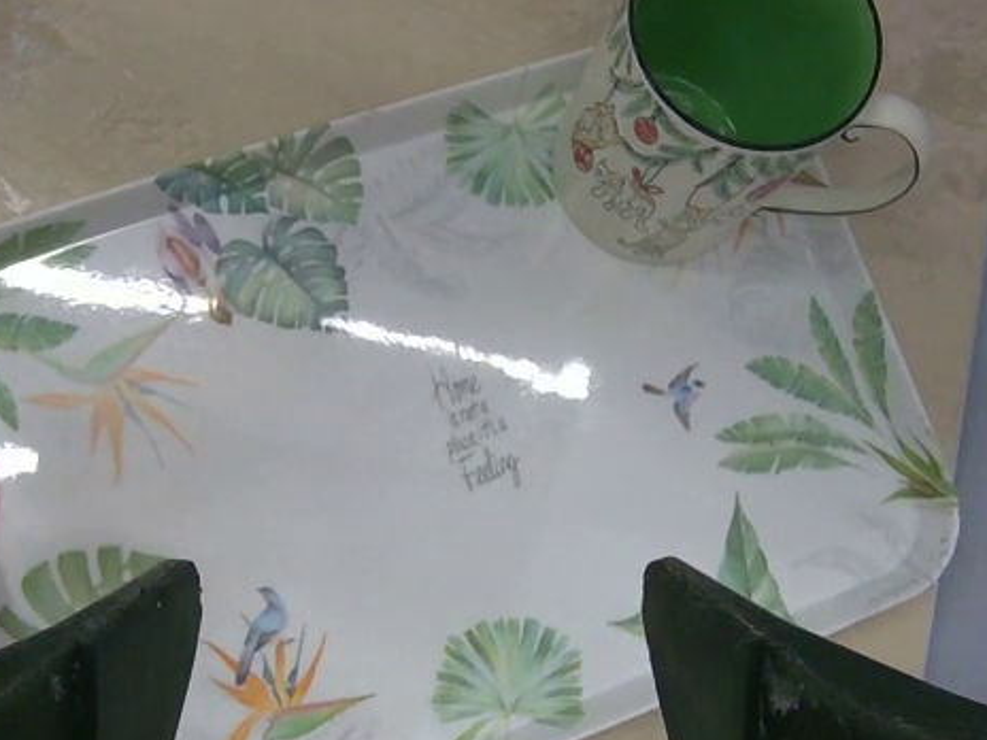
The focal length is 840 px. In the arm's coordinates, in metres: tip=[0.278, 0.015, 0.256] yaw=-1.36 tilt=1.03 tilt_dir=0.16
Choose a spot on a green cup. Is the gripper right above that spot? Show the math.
Green cup: pixel (732, 69)
Going straight down, the gripper lands at: (378, 591)
Error right in the picture ~ 0.161 m
Error up in the picture ~ 0.241 m
Picture right, in the arm's axes = (cos(yaw), sin(yaw)) = (cos(-1.36), sin(-1.36)) = (0.209, -0.978)
Picture up, in the arm's axes = (-sin(yaw), cos(yaw)) = (0.978, 0.209)
Move = error right * picture right + error up * picture up = 0.161 * (0.209, -0.978) + 0.241 * (0.978, 0.209) = (0.269, -0.107) m
Goal = tip + move = (0.278, 0.015) + (0.269, -0.107) = (0.547, -0.092) m
Distance to move = sqrt(0.269**2 + (-0.107)**2) = 0.289 m
Lined up (within 0.02 m)? 0.289 >= 0.02, so no
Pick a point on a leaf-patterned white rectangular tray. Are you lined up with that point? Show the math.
Leaf-patterned white rectangular tray: pixel (330, 366)
Going straight down, the gripper lands at: (378, 591)
Error right in the picture ~ -0.024 m
Error up in the picture ~ 0.104 m
Picture right, in the arm's axes = (cos(yaw), sin(yaw)) = (cos(-1.36), sin(-1.36)) = (0.209, -0.978)
Picture up, in the arm's axes = (-sin(yaw), cos(yaw)) = (0.978, 0.209)
Move = error right * picture right + error up * picture up = -0.024 * (0.209, -0.978) + 0.104 * (0.978, 0.209) = (0.097, 0.045) m
Goal = tip + move = (0.278, 0.015) + (0.097, 0.045) = (0.375, 0.060) m
Distance to move = sqrt(0.097**2 + 0.045**2) = 0.107 m
Lined up (within 0.02 m)? 0.107 >= 0.02, so no
